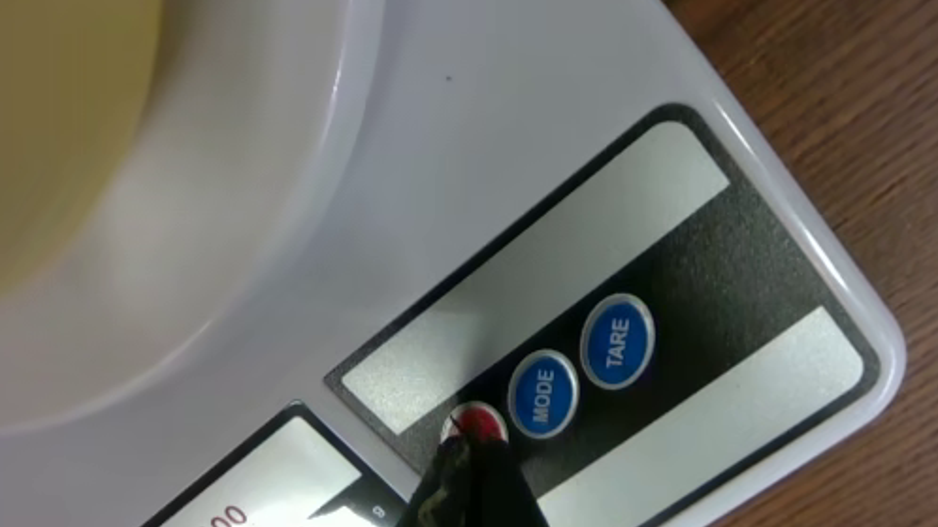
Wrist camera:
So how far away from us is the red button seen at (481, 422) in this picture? Its depth is about 99 mm.
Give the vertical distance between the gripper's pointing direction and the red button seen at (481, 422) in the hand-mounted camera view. Move 4 mm up.
